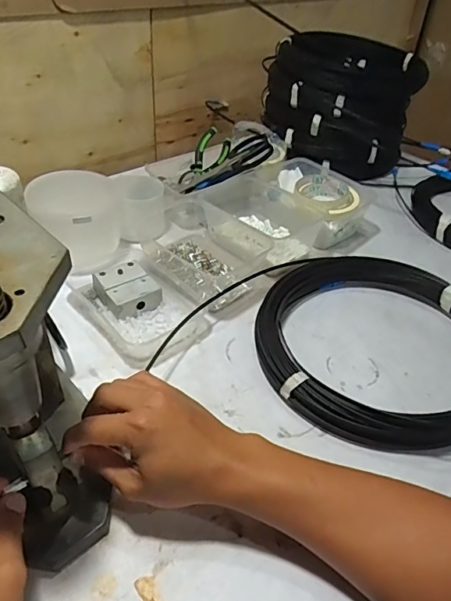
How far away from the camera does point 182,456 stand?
337mm

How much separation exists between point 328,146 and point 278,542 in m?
0.69

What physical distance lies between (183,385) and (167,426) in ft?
0.54

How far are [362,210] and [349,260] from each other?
0.424 feet

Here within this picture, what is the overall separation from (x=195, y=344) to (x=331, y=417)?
18.3 cm

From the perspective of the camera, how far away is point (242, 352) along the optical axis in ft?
1.81

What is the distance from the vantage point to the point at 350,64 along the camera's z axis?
3.152 ft

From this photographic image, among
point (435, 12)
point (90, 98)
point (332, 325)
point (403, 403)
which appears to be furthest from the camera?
point (435, 12)

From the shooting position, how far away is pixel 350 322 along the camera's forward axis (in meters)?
0.60

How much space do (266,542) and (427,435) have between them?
0.567ft

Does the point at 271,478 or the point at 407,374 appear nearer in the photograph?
the point at 271,478

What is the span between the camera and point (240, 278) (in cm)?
66.3

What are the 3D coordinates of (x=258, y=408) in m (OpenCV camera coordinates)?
(0.035, 0.113, 0.487)

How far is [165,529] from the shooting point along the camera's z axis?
15.23 inches

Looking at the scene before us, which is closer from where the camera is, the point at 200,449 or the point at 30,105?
the point at 200,449

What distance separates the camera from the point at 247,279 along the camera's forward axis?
2.111ft

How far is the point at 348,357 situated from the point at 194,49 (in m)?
0.78

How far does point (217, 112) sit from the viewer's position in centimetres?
113.7

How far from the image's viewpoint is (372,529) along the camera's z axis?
319 millimetres

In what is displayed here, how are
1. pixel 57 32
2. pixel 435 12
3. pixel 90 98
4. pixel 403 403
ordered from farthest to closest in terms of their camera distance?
pixel 435 12 > pixel 90 98 > pixel 57 32 > pixel 403 403

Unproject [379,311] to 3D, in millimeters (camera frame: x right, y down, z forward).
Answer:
(204, 15, 617)

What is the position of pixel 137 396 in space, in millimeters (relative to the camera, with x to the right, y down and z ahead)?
(-68, 74, 363)
